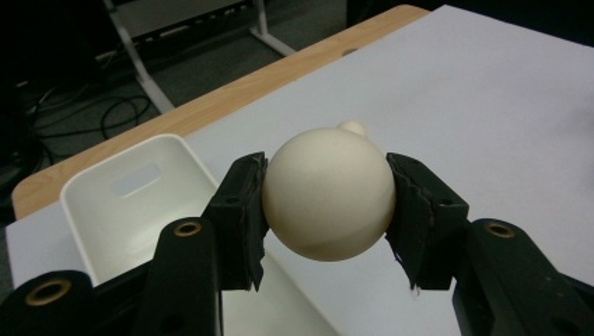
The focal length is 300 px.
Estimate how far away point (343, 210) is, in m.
0.08
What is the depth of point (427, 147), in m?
0.36
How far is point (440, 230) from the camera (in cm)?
7.1
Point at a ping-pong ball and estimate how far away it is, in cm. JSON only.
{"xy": [328, 191], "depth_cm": 8.1}
